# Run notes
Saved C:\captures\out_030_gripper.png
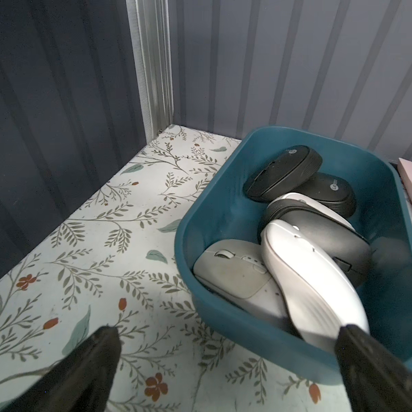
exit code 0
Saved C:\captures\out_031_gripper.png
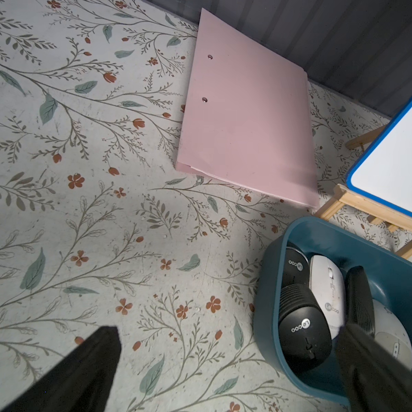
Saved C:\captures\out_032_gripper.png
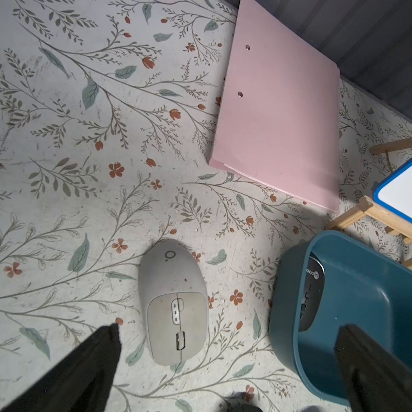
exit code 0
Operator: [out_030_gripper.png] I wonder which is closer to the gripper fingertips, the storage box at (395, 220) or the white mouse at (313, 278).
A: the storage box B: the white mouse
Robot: B: the white mouse
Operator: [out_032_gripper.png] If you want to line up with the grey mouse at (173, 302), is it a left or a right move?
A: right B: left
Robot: B: left
